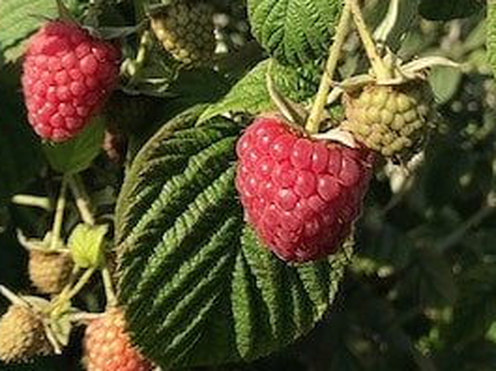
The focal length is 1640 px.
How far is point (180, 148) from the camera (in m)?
0.259
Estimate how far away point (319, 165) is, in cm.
24.0
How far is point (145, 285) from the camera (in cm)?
25.8
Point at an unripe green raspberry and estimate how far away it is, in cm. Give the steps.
Pixel: (390, 117)
Endpoints: (345, 122), (433, 109)
Apparent size = sqrt((433 - 345)^2 + (122 - 109)^2) = 89 px
True size ≈ 1.3 cm
Depth = focal length * true size / apparent size = 1640 * 1.3 / 89 = 24.0 cm
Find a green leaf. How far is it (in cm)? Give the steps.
Pixel: (204, 257)
Endpoints: (150, 139), (253, 358)
Apparent size = sqrt((253 - 150)^2 + (358 - 139)^2) = 242 px
True size ≈ 3.8 cm
Depth = focal length * true size / apparent size = 1640 * 3.8 / 242 = 25.8 cm
